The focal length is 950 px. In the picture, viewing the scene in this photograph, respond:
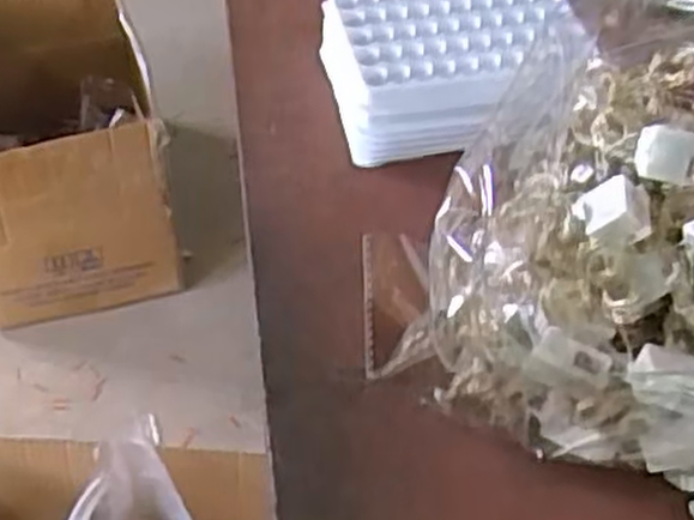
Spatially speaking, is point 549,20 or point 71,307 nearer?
point 549,20

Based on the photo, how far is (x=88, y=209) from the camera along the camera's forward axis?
111.8 centimetres

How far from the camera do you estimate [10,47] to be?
4.528 ft

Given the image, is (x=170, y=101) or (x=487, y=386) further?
(x=170, y=101)

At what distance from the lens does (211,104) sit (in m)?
1.554

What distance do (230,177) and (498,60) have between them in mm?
1007

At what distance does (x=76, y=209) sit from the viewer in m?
1.116

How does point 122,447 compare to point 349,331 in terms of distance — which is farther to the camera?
point 122,447

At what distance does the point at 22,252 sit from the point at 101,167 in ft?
0.525

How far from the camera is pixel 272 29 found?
1.867ft

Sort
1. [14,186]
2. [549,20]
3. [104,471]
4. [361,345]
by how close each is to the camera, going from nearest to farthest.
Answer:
[361,345]
[549,20]
[104,471]
[14,186]

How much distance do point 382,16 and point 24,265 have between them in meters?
0.770

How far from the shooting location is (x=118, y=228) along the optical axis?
1.154 meters

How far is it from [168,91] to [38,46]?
0.285m

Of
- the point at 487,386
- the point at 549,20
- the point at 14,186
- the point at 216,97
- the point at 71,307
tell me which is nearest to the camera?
the point at 487,386

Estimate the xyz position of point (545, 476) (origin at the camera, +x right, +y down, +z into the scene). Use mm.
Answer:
(77, 84, 393)

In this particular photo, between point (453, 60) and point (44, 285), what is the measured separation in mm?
842

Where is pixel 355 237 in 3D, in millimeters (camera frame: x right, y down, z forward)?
(3, -11, 457)

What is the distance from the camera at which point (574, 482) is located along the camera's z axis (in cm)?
39.2

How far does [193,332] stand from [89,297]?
0.150 metres

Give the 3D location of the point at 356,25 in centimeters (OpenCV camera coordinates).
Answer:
(0.5, -12.6, 51.0)

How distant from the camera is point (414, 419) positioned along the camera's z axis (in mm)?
404

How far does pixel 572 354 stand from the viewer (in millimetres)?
351
